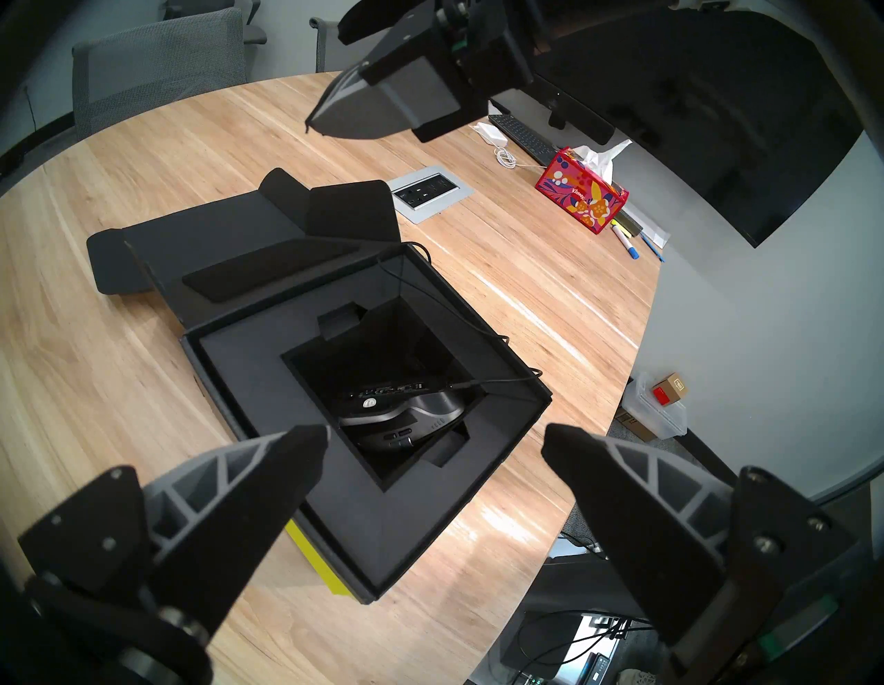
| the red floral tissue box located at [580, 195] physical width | 123 mm. |
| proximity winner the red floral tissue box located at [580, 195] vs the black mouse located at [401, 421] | The black mouse. |
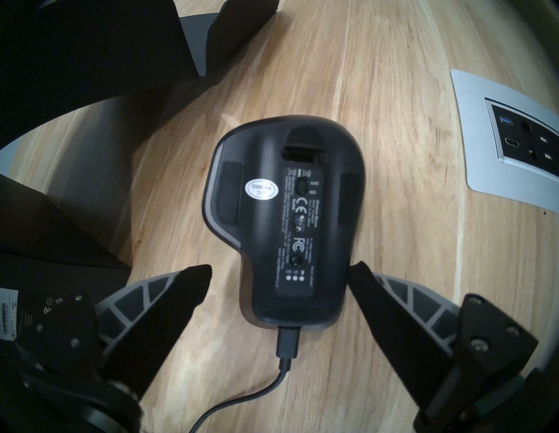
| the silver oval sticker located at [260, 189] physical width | 10 mm. |
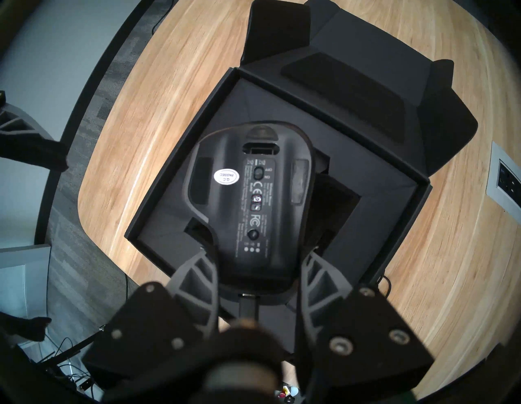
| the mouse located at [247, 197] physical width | 68 mm. |
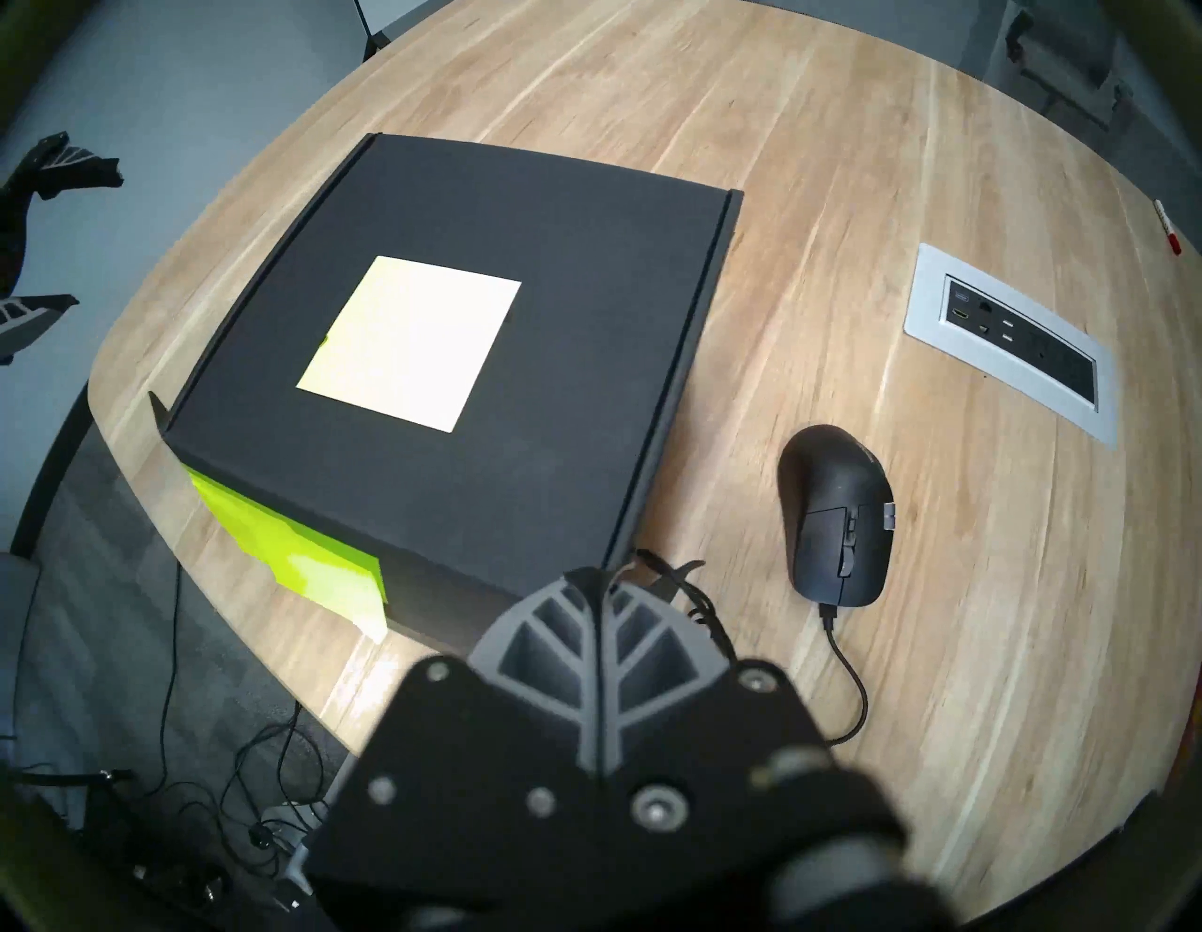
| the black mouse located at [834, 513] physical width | 69 mm. |
